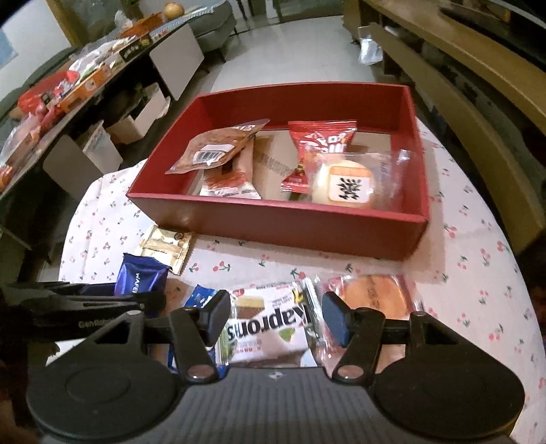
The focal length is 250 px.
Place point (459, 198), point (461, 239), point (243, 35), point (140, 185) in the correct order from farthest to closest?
point (243, 35), point (140, 185), point (459, 198), point (461, 239)

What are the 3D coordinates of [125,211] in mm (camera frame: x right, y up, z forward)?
(-226, 40, 337)

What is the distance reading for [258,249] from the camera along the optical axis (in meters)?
0.25

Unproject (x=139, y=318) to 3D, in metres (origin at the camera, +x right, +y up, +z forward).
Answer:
(-0.048, -0.029, 0.078)

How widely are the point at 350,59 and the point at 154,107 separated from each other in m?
0.94

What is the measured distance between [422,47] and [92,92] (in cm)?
80.9

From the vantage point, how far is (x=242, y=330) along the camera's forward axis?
18.6 centimetres

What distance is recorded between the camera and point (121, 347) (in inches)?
2.30

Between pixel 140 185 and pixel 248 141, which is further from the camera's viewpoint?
pixel 248 141

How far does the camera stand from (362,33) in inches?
26.78

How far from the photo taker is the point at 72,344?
246mm

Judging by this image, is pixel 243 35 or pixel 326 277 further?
pixel 243 35

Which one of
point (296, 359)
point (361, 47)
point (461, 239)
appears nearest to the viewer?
point (296, 359)

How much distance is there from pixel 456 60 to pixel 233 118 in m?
0.39

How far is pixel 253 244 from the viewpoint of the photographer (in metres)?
0.25

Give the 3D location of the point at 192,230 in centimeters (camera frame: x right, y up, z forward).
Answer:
(-9.2, 0.8, 27.4)

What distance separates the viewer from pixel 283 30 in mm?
1547

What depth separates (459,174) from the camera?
0.770 ft

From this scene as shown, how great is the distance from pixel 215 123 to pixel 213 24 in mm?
1356

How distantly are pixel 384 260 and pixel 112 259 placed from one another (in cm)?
32.9

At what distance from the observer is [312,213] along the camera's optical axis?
0.584ft

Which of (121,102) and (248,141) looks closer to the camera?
(248,141)

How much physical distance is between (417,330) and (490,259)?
196 mm
